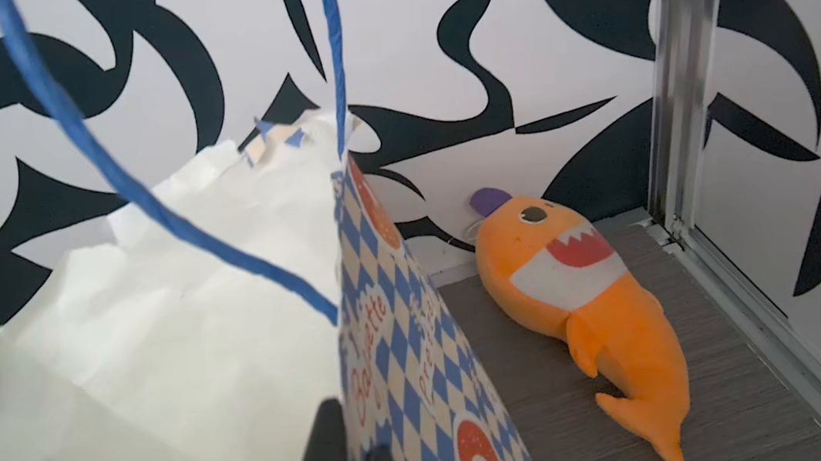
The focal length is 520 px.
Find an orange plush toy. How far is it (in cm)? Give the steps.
Position in the image: (558, 280)
Opposite edges: (474, 193), (688, 409)
Size in pixels = sqrt((688 - 474)^2 + (409 - 193)^2) = 304 px
True size ≈ 25.9 cm
Distance = focal length * true size / size in pixels = 520 * 25.9 / 304 = 44.3 cm
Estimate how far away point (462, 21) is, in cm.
45.7
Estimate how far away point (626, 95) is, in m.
0.52
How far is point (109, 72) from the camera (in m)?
0.43
